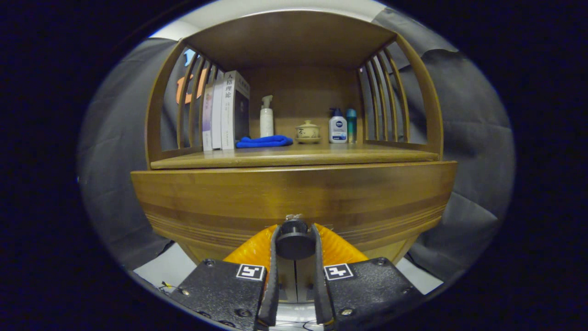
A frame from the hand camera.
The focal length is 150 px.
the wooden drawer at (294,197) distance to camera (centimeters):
15.5
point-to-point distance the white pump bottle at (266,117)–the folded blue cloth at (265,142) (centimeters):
13.9
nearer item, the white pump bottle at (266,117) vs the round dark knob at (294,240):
round dark knob
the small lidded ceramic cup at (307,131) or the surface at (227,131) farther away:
small lidded ceramic cup at (307,131)
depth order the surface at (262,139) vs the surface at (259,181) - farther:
surface at (262,139)
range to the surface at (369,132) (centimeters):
47.4
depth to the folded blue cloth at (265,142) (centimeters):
38.1
